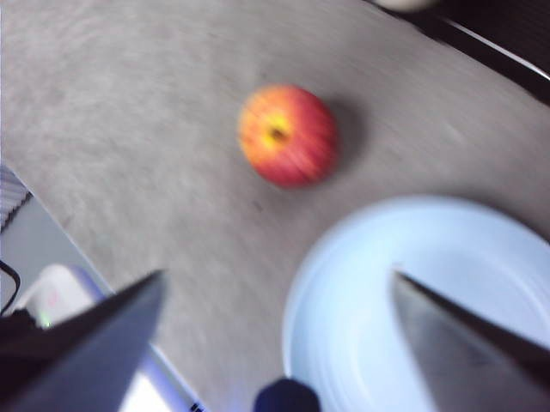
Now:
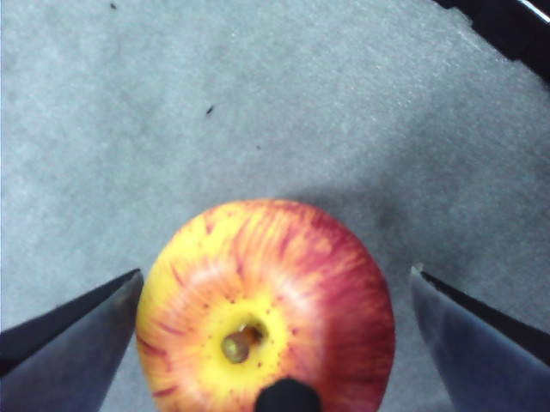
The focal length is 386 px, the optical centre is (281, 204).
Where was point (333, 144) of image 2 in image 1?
[313, 79]
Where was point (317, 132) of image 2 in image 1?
[306, 75]
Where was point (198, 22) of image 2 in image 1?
[249, 37]
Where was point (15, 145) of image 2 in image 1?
[175, 108]
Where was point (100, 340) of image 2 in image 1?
on the gripper
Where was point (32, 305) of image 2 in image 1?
[189, 173]
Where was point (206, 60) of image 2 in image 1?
[254, 53]
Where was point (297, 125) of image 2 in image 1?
[297, 74]
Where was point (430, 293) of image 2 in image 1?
on the gripper
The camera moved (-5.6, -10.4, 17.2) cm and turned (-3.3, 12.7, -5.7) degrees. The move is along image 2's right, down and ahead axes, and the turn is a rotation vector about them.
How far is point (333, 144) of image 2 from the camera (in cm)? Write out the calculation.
Match in image 1: (313, 79)
Lens distortion: small
Corrected for the turn = (313, 79) rotated by (3.3, -12.7, 5.7) degrees = (241, 53)
Parallax in x = 241 − 333 = -92 px
Pixels from centre = 241 − 281 = -40 px
Depth = (focal length × move right − pixels from centre × move ahead) ÷ parallax = (386 × (-5.6) − (-40) × 17.2) ÷ (-92) = (-2161.6 − (-688)) ÷ (-92) = -1473.6 ÷ (-92) = 16.0 cm
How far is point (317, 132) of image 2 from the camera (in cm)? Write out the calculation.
Match in image 1: (306, 75)
Lens distortion: small
Corrected for the turn = (306, 75) rotated by (3.3, -12.7, 5.7) degrees = (234, 48)
Parallax in y = 48 − 132 = -84 px
Pixels from centre = 48 − 204 = -156 px
Depth = (focal length × move down − pixels from centre × move ahead) ÷ parallax = (386 × (-10.4) − (-156) × 17.2) ÷ (-84) = (-4014.4 − (-2683.2)) ÷ (-84) = -1331.2 ÷ (-84) = 15.8 cm
